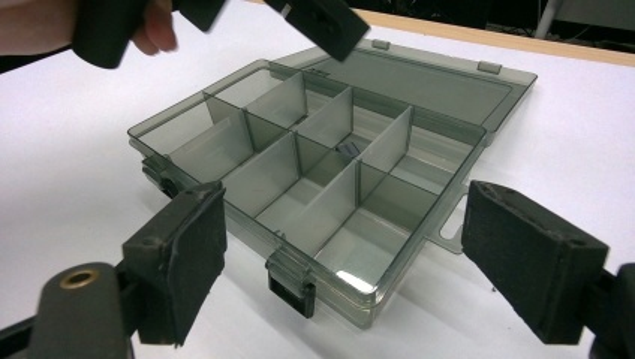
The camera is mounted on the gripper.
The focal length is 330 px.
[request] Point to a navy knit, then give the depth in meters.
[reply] The camera can't see the navy knit from here.
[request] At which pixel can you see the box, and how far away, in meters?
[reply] x=300, y=172, 0.228m
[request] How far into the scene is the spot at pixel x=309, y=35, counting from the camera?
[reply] about 0.159m
